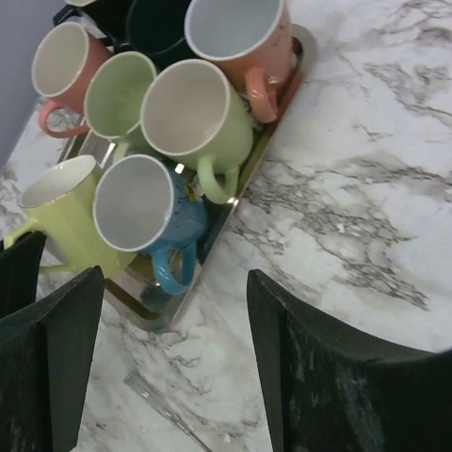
After swapping the light green mug at (x=196, y=121) with the pale yellow-green mug at (x=56, y=202), is the pale yellow-green mug at (x=56, y=202) on the right or left side of the light green mug at (x=196, y=121), as seen by the camera?
Right.
When the light green mug at (x=196, y=121) and the pale yellow-green mug at (x=56, y=202) are slid together sideways, which edge of the pale yellow-green mug at (x=56, y=202) makes contact, right or left?
Right.
